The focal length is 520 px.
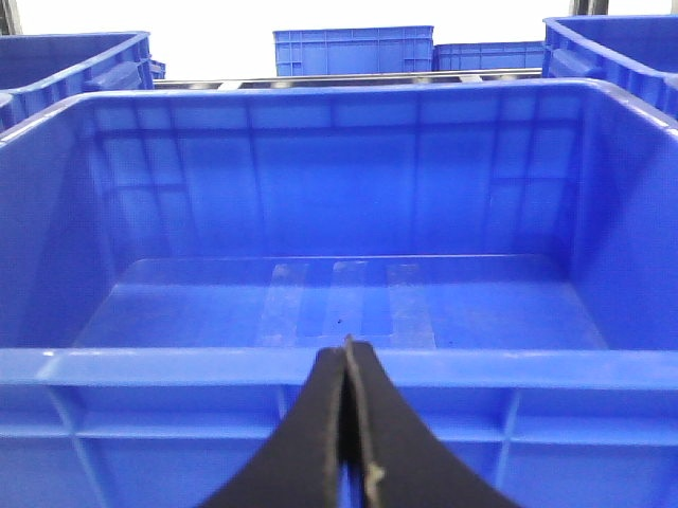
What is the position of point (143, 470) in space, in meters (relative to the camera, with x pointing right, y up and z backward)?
(-0.073, -0.083, -0.191)

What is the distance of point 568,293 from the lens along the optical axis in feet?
1.37

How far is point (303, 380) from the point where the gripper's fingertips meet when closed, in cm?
3.3

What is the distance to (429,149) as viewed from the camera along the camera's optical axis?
1.386 feet

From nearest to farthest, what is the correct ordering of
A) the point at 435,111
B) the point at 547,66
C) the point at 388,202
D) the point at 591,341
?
the point at 591,341
the point at 435,111
the point at 388,202
the point at 547,66

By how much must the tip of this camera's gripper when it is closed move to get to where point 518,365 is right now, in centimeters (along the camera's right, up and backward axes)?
(4.9, -0.3, -3.0)

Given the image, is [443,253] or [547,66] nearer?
[443,253]

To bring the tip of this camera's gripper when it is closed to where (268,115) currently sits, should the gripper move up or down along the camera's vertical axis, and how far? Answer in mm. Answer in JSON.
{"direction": "up", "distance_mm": 133}

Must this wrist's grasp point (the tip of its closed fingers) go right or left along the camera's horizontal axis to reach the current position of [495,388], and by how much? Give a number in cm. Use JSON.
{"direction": "right", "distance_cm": 4.5}

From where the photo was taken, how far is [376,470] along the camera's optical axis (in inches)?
2.73

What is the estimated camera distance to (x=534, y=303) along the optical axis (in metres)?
0.41

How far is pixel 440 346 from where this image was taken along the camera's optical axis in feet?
1.23

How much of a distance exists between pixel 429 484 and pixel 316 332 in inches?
12.99

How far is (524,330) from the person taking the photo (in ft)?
1.27

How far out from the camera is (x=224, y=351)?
0.16 m

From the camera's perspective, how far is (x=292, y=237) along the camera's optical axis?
0.47 m

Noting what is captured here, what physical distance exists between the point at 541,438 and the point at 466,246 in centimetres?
30.5

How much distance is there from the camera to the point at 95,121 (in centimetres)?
41.8

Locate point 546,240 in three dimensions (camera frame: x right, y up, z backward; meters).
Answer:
(0.178, 0.002, -0.455)

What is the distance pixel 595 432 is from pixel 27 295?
0.34 metres

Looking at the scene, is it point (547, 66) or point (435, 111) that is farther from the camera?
point (547, 66)

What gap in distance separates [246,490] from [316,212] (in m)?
0.39

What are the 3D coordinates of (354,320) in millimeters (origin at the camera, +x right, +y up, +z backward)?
(9, -60, -402)

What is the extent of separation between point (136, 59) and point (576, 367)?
0.63m

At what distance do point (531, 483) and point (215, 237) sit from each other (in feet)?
1.14

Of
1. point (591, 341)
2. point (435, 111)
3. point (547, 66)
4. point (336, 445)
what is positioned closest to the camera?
point (336, 445)

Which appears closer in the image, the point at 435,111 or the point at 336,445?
the point at 336,445
